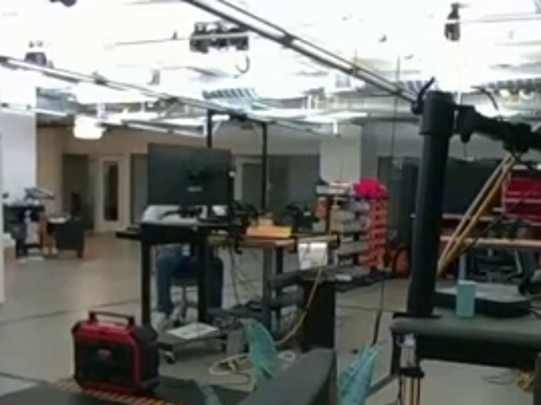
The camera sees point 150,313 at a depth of 179.4 in.
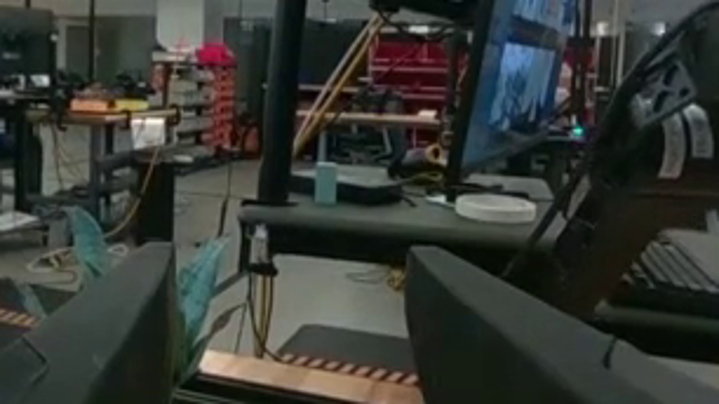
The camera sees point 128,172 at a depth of 179.0 in.
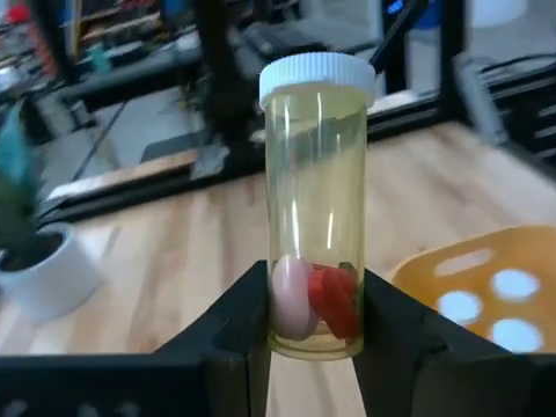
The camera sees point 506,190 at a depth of 17.6 in.
